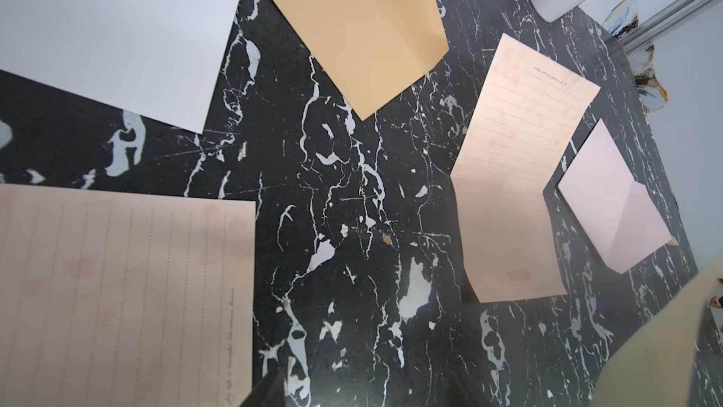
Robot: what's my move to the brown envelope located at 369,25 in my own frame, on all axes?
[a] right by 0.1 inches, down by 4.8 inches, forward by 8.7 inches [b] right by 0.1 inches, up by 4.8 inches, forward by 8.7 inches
b
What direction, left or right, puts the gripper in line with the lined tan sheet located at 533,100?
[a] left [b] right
b
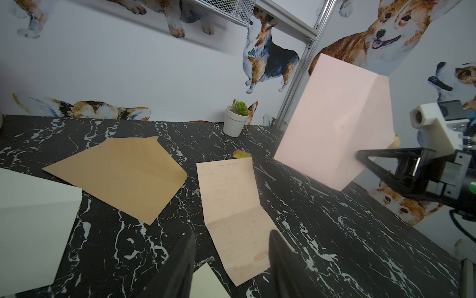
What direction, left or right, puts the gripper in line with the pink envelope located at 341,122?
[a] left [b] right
b
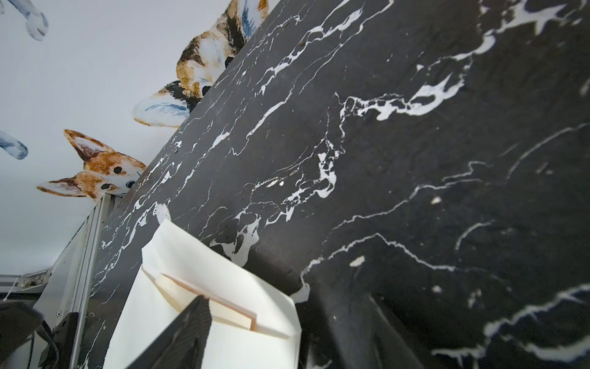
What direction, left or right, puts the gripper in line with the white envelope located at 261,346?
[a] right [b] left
b
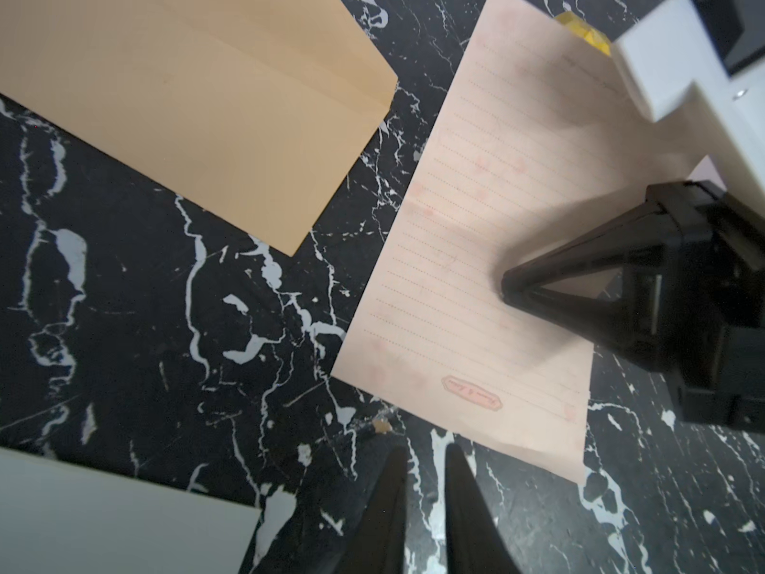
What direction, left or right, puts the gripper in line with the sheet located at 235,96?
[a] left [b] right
a
